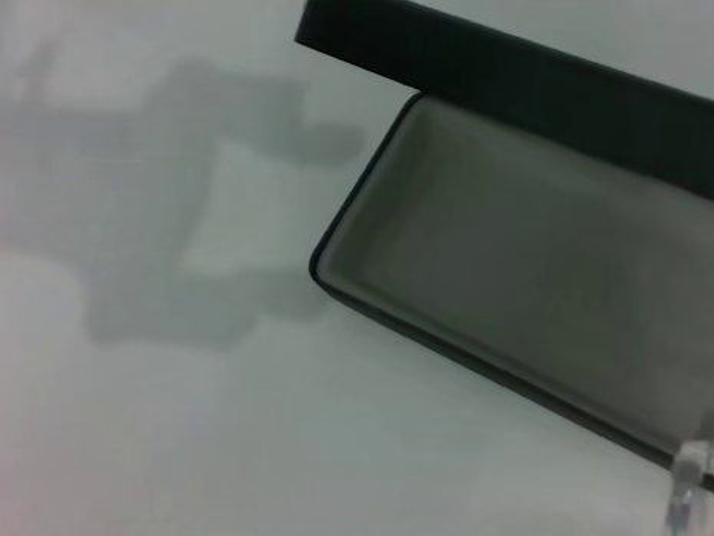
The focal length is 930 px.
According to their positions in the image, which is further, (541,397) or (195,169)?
(195,169)

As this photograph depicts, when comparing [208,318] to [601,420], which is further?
[208,318]

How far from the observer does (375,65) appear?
0.658 ft

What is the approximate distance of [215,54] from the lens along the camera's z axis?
31.8cm

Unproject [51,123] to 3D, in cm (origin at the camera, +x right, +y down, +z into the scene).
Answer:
(-10.5, -5.0, 33.3)

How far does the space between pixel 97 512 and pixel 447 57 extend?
0.529ft

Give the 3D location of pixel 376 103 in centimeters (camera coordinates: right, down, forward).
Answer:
(0.6, -5.1, 28.7)

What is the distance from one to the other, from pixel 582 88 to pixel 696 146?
0.081 ft

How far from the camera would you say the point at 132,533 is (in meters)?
0.259

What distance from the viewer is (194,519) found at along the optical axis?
0.254m

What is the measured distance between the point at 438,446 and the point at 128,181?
0.462 ft

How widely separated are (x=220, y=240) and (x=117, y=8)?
0.111 m

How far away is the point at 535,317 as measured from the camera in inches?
9.29

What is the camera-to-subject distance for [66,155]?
325 mm

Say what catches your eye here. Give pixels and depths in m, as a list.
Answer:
- case (573,244): 0.241 m

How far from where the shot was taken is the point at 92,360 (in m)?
0.287

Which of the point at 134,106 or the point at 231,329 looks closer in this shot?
the point at 231,329

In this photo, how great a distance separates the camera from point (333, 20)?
205mm
